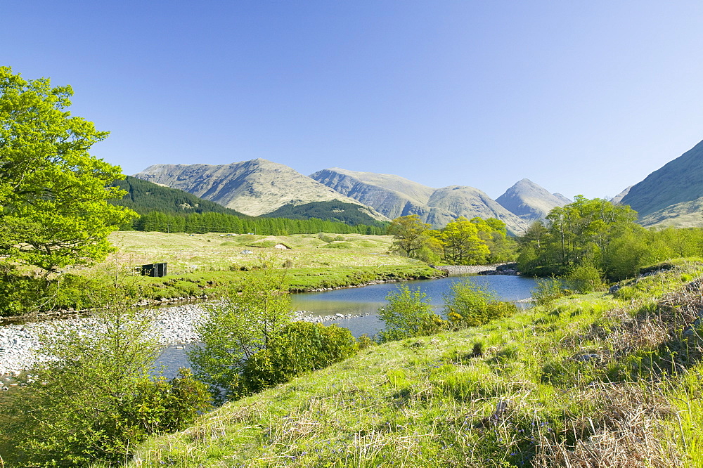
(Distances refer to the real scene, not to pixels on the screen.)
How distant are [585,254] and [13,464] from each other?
67.5m

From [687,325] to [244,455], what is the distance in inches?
315

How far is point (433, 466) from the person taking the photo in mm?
3955

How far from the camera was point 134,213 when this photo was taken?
2034 cm

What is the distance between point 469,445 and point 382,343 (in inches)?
519

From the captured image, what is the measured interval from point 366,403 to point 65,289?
839 inches

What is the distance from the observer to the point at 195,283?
42094 mm

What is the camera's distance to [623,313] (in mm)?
8195

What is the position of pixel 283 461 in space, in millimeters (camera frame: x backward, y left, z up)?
(-4609, 979, -3284)

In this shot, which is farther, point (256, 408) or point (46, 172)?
point (46, 172)

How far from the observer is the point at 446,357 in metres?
9.52

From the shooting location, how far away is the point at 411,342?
1400 cm

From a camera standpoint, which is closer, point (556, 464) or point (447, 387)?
point (556, 464)

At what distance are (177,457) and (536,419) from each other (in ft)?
19.5

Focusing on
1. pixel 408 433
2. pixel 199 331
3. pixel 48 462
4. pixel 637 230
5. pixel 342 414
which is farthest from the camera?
pixel 637 230

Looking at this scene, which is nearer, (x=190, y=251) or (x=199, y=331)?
(x=199, y=331)

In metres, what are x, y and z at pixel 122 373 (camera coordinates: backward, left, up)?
(-8.42, 6.04, -3.68)

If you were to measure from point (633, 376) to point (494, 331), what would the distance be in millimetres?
7688

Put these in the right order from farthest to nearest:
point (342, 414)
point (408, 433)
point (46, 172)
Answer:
point (46, 172)
point (342, 414)
point (408, 433)

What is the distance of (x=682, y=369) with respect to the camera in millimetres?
4562

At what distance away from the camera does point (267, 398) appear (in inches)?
343

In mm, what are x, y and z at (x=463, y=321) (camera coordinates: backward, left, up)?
(-19703, -6920, -5402)

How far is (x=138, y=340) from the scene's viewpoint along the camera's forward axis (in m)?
8.92
